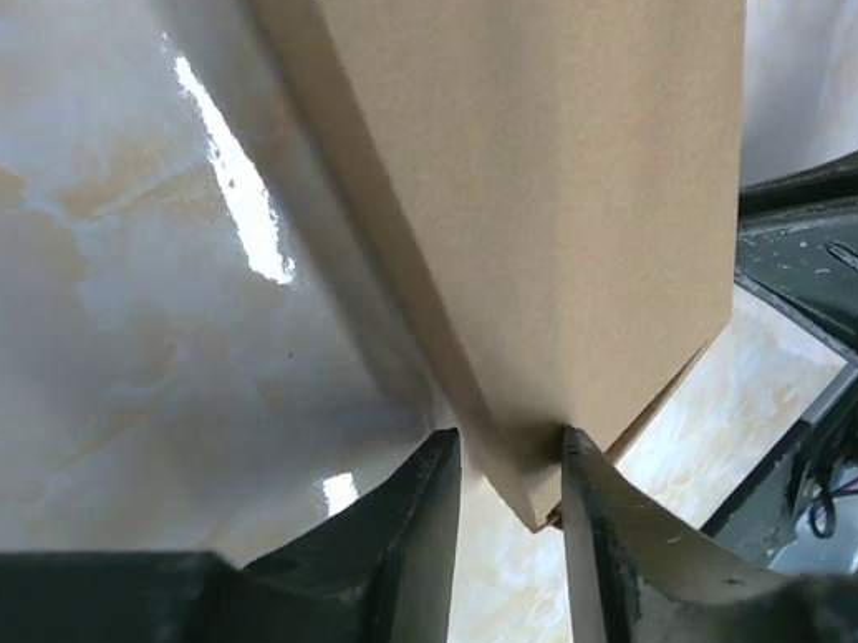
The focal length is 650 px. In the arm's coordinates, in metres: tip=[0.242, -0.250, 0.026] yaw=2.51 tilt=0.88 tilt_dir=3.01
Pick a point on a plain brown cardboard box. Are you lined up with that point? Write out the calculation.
Plain brown cardboard box: at (525, 125)
Going straight down, the gripper lands at: (507, 445)
Offset right in the image ≈ -0.010 m (measured in the arm's xy plane; from this camera angle, the point appears right of the landing spot)
Offset up in the image ≈ 0.072 m
Image right, in the arm's axes = (cos(yaw), sin(yaw)) = (cos(2.51), sin(2.51)) = (-0.807, 0.590)
Image up, in the arm's axes = (-sin(yaw), cos(yaw)) = (-0.590, -0.807)
Move = offset right × image right + offset up × image up = -0.010 × (-0.807, 0.590) + 0.072 × (-0.590, -0.807) = (-0.034, -0.064) m
Target = tip + move = (0.242, -0.250) + (-0.034, -0.064) = (0.208, -0.314) m
Length of the move = √((-0.034)² + (-0.064)²) = 0.072 m
Lined up (within 0.02 m)? 0.072 ≥ 0.02, so no
